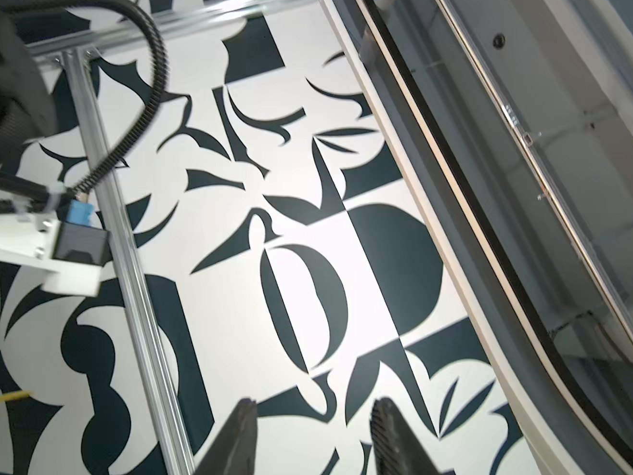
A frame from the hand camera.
Q1. Quick one: depth of pixel 597,36 in mm? Return JSON.
A1. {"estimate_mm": 1498}

Q2. How much distance separates the camera from pixel 445,458 in mm? Return JSON.
A2. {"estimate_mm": 68}

Q3. For the log: distance between pixel 33,420 and pixel 445,458 in mm? Return JSON.
A3. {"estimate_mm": 685}

Q4. Next: depth of pixel 566,4 minus depth of pixel 122,372. (in mm) Return JSON.
A4. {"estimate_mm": 994}

Q5. From where the camera is, is pixel 335,89 the more distant one compared to pixel 484,451? Return JSON.
A5. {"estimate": true}

Q6. Pixel 335,89 from pixel 122,372, distance in mm? Return JSON.
A6. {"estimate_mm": 636}

